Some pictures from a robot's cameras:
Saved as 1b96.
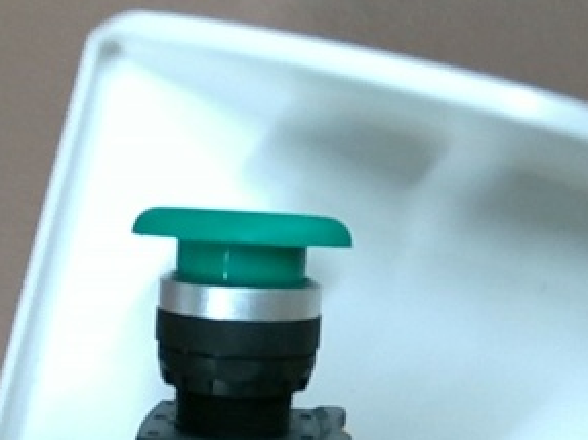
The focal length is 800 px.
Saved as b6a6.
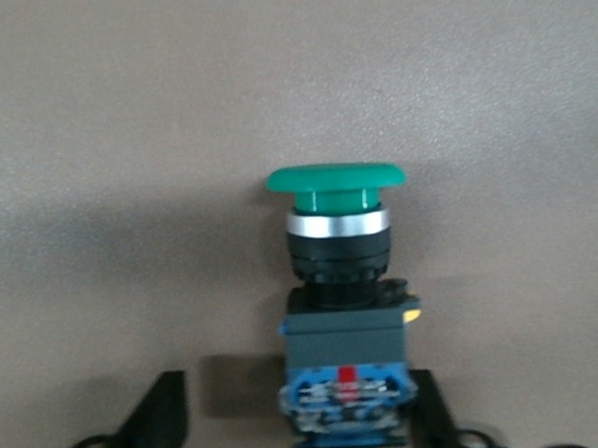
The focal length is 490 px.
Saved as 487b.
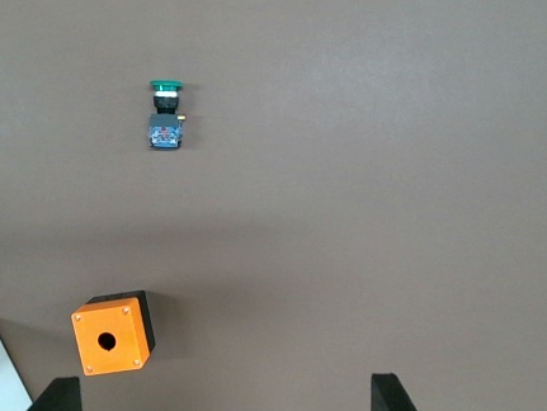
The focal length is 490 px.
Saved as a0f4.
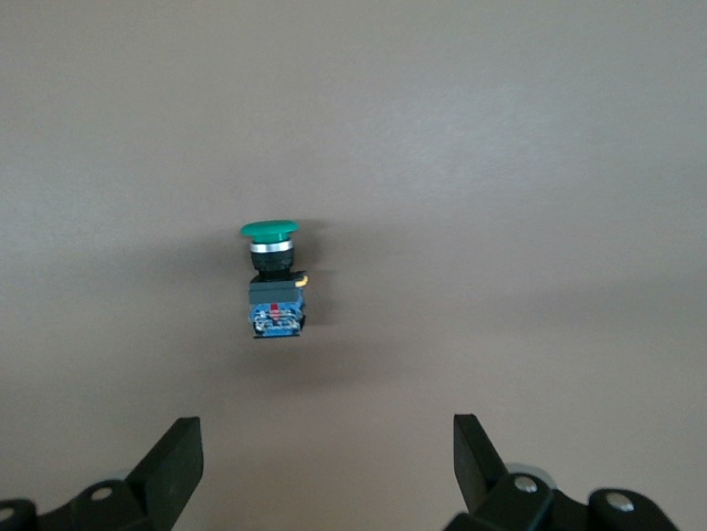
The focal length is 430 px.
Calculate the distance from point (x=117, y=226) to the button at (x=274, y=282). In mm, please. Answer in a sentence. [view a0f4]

In the real scene, point (x=117, y=226) and the button at (x=274, y=282) are separated by 128 millimeters, point to point.

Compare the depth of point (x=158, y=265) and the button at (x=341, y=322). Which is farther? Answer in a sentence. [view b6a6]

Given point (x=158, y=265) and the button at (x=341, y=322), the farther one from the lens is point (x=158, y=265).

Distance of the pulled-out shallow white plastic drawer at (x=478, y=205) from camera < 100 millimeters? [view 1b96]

no

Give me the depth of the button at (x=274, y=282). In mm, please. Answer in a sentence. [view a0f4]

The button at (x=274, y=282) is at a depth of 285 millimeters.

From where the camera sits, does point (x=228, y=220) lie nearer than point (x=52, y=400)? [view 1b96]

yes

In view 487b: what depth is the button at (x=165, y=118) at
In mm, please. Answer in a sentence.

The camera is separated from the button at (x=165, y=118) by 567 millimeters.

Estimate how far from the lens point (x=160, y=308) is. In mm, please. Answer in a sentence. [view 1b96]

Measured from the camera, point (x=160, y=308) is 132 millimeters away.

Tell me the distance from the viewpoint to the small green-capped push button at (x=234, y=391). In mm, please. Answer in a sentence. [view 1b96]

The depth of the small green-capped push button at (x=234, y=391) is 129 millimeters.

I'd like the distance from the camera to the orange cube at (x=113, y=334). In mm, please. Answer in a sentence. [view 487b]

The camera depth at the orange cube at (x=113, y=334) is 562 millimeters.

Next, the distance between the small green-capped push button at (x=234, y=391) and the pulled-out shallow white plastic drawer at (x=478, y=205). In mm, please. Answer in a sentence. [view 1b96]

The 3D distance between the small green-capped push button at (x=234, y=391) and the pulled-out shallow white plastic drawer at (x=478, y=205) comes to 118 millimeters.

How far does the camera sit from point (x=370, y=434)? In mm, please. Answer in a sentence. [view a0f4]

The depth of point (x=370, y=434) is 328 millimeters.

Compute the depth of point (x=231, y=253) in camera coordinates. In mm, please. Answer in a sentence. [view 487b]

The estimated depth of point (x=231, y=253) from the camera is 613 millimeters.

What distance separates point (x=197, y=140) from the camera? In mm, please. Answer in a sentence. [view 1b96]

Along the camera's viewing axis, point (x=197, y=140) is 237 millimeters out.

